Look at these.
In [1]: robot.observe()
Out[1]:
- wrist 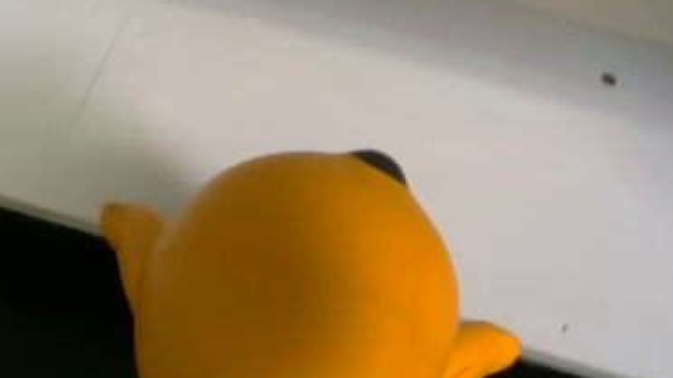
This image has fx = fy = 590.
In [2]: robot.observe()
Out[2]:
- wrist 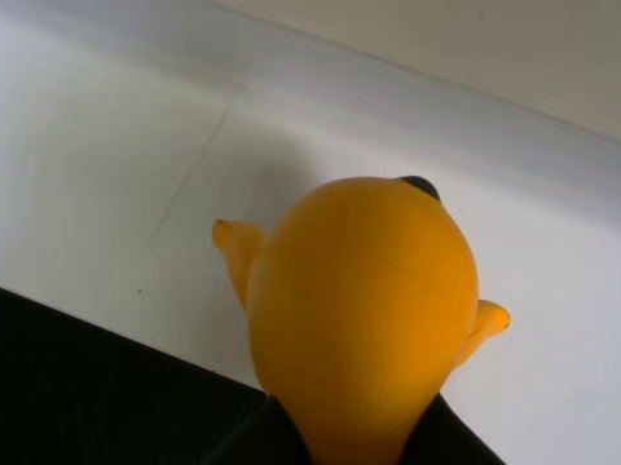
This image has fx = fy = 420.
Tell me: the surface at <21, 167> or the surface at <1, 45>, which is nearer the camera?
surface at <21, 167>

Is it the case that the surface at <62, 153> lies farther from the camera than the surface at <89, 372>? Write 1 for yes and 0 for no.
1

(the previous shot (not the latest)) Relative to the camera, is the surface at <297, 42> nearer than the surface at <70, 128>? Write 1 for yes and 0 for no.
0

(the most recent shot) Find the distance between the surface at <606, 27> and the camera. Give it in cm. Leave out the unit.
18.5

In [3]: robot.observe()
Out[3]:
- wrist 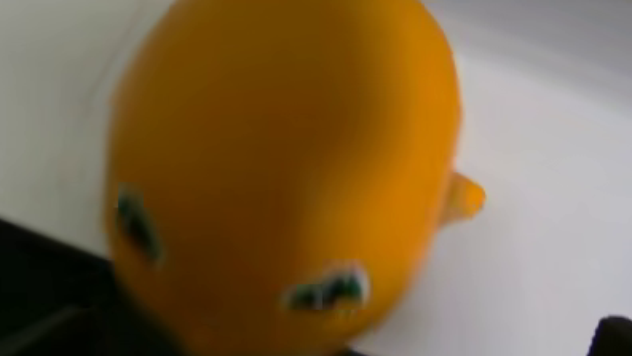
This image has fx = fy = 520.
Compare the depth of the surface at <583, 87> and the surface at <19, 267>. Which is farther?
surface at <583, 87>

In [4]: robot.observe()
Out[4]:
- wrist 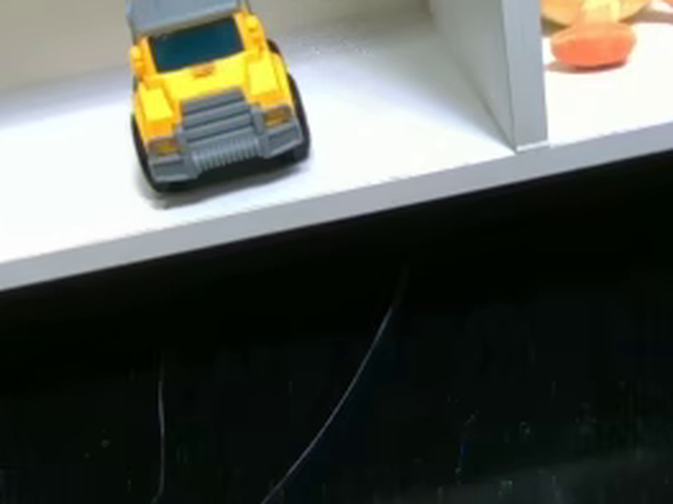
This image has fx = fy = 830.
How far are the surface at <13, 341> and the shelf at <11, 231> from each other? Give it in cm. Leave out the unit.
13.3

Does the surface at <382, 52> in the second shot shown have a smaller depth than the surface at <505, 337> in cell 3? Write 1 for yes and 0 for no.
0

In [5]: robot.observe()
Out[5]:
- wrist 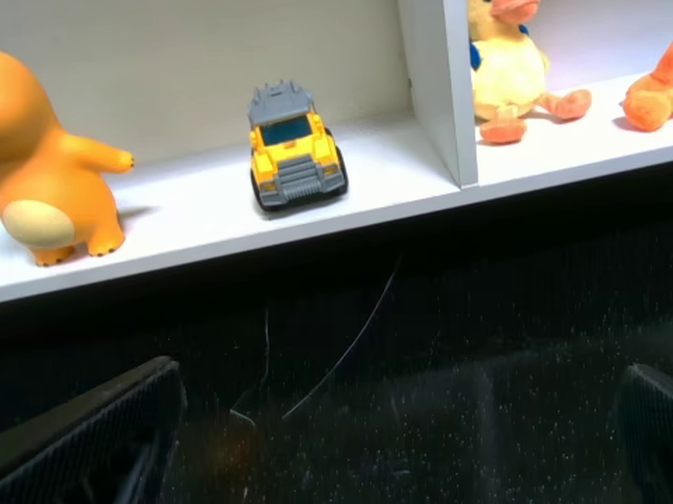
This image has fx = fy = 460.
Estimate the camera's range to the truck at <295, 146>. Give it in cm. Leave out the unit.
28.9

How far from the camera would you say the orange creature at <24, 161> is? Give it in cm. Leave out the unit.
28.2

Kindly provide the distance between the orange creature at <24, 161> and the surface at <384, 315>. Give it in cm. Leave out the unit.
25.6

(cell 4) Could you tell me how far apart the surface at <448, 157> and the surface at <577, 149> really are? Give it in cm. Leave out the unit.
4.5

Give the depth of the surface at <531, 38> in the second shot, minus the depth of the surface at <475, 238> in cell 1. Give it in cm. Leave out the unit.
-6.8

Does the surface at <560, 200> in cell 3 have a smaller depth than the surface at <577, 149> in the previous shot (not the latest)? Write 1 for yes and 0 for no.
1

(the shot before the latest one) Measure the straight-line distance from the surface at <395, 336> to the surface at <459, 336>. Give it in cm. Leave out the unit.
2.9

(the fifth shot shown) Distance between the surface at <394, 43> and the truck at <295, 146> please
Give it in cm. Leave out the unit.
20.2

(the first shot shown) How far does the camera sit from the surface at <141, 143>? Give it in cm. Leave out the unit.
26.9

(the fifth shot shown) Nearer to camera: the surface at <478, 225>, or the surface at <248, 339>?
surface at <248, 339>

